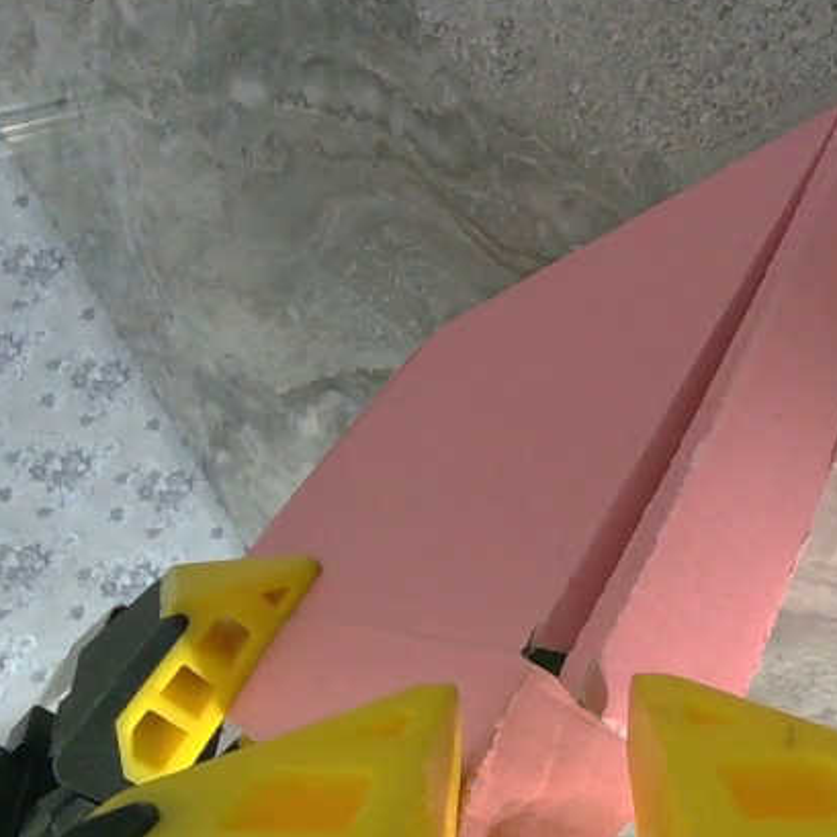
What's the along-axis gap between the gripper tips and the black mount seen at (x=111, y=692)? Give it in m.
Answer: 0.061m more.
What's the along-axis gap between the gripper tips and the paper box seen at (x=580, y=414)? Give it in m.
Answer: 0.064m more.
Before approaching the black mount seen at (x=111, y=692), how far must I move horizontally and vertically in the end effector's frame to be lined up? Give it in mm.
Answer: It's 94mm to the left and 57mm down.
